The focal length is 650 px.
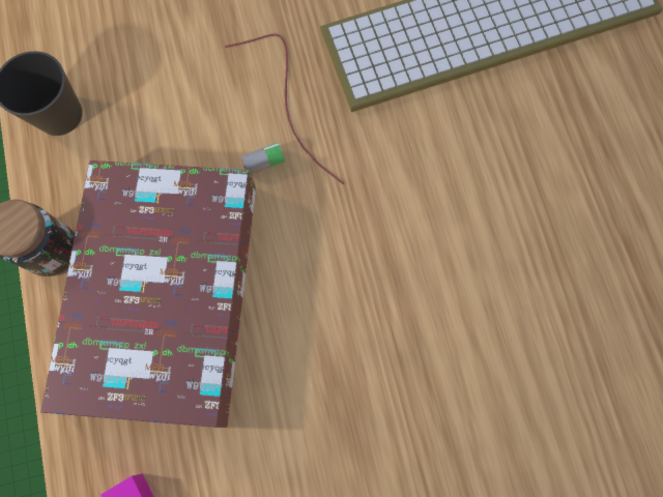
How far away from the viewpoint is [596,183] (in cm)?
80.4

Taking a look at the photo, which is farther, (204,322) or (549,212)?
(549,212)

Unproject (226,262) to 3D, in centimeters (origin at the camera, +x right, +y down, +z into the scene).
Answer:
(-12.0, 1.6, 73.4)

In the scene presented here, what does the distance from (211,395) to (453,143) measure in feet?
1.406

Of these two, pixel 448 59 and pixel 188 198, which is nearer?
pixel 188 198

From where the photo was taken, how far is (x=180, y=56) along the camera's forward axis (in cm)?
87.6

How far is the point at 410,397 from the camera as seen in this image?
2.441ft

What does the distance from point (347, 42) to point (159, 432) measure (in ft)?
1.778

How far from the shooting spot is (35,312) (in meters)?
0.789

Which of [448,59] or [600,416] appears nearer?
[600,416]

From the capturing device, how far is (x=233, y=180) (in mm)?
760

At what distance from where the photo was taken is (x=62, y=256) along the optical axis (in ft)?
2.526

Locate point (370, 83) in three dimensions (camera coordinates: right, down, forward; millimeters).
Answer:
(50, -214, 835)

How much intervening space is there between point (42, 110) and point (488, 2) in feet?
1.916

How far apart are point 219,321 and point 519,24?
545 mm

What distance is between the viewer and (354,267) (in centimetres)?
78.8

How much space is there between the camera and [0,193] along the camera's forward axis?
1594 mm

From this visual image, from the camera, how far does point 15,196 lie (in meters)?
0.831

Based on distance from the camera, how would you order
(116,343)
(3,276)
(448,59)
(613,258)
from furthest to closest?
(3,276), (448,59), (613,258), (116,343)

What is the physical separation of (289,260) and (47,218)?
28.2 centimetres

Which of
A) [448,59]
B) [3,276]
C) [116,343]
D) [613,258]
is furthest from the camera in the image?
[3,276]

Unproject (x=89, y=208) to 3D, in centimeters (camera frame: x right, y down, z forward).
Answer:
(-28.4, -4.7, 75.8)

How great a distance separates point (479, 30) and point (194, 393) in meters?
0.581
